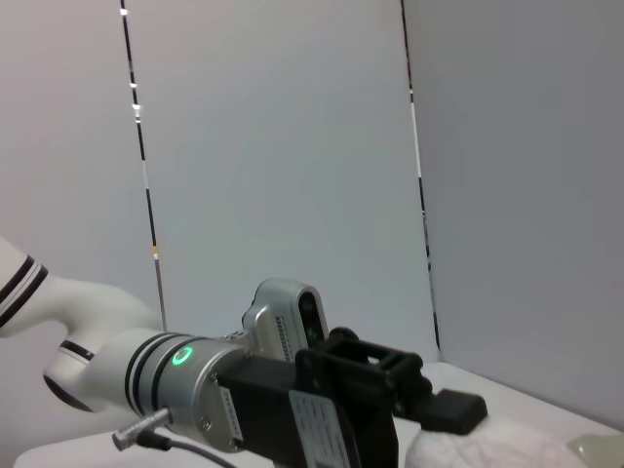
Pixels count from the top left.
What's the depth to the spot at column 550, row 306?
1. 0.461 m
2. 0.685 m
2
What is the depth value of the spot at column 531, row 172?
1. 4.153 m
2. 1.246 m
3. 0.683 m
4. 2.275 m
3
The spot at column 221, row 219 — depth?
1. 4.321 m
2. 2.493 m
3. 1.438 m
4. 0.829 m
4
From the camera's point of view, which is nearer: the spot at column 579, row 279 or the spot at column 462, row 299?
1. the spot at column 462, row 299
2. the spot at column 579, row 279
2
